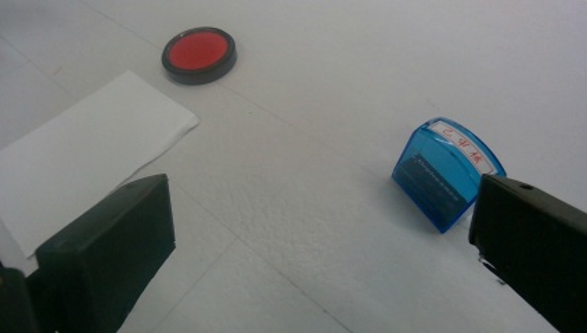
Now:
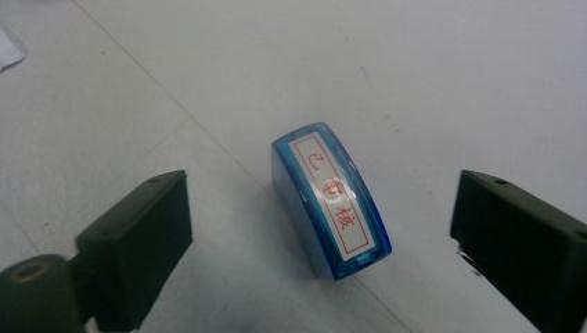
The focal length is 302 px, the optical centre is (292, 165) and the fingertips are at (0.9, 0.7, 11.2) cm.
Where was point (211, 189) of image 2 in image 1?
[350, 186]
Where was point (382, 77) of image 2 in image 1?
[443, 103]
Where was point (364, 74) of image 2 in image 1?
[431, 103]
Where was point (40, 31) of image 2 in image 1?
[205, 104]
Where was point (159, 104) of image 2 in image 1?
[298, 138]
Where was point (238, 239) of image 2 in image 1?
[379, 215]
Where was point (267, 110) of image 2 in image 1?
[372, 133]
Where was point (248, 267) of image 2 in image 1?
[391, 232]
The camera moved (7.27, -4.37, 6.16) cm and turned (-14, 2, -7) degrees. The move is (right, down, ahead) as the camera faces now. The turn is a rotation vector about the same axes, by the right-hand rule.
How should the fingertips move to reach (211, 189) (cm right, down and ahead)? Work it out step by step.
Same point in image 1: (350, 186)
Lens distortion: small
With the camera's turn undone = (350, 186) rotated by (14, -2, 7) degrees = (341, 118)
Disparity in x = 341 − 211 = 130 px
Pixels from centre = 341 − 292 = 49 px
Depth = (focal length × move right − pixels from centre × move ahead) / disparity = (302 × 7.27 − 49 × 6.16) / 130 = (2195.54 − 301.84) / 130 = 1893.7 / 130 = 14.6 cm
Right of the camera = (x − centre x) × depth / focal length = (211 − 292) × 14.6 / 302 = -3.9 cm
Down from the camera = (y − centre y) × depth / focal length = (189 − 165) × 14.6 / 302 = 1.2 cm
Offset = (right, down, depth) − fingertips = (-3.9, 1.2, 14.6) − (0.9, 0.7, 11.2) = (-4.8, 0.5, 3.4) cm
Is that point where the fingertips would close? no
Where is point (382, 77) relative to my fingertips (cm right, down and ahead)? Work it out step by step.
Same point in image 1: (443, 103)
Lens distortion: small
With the camera's turn undone = (443, 103) rotated by (14, -2, 7) degrees = (452, 43)
Disparity in x = 452 − 382 = 70 px
Pixels from centre = 452 − 292 = 160 px
Depth = (focal length × move right − pixels from centre × move ahead) / disparity = (302 × 7.27 − 160 × 6.16) / 70 = (2195.54 − 985.6) / 70 = 1209.94 / 70 = 17.3 cm
Right of the camera = (x − centre x) × depth / focal length = (382 − 292) × 17.3 / 302 = 5.2 cm
Down from the camera = (y − centre y) × depth / focal length = (77 − 165) × 17.3 / 302 = -5.0 cm
Offset = (right, down, depth) − fingertips = (5.2, -5.0, 17.3) − (0.9, 0.7, 11.2) = (4.3, -5.7, 6.1) cm
Is that point where the fingertips would close? no
